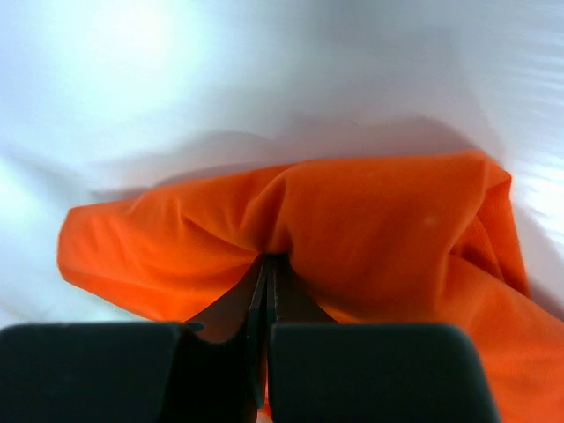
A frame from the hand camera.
Please compare point 512,214 and point 74,36 and say which is nearer to the camera. Tell me briefly.
Answer: Out of point 512,214 and point 74,36, closest to the camera is point 512,214.
Along the viewing direction, how far away is point 233,318? Tell me briefly.
Answer: The estimated depth of point 233,318 from the camera is 80 millimetres.
I want to know how far point 50,261 is from the camera. Tell me briefly.
Answer: The range from the camera to point 50,261 is 328 millimetres.
What's the camera depth reading for point 330,209? Tell me briefly.
Answer: Point 330,209 appears at a camera distance of 118 millimetres.
What depth would a depth sensor at the camera report for point 265,179? Tell me briefly.
Answer: Point 265,179 sits 140 millimetres from the camera.
Roughly how far is point 364,20 from point 74,36 in the actual scene? Tell me briefly.
Answer: In the real scene, point 364,20 and point 74,36 are separated by 128 millimetres, point to point.
quick q: point 364,20 under 50 millimetres from the cam? Reply YES or NO.
Answer: NO.
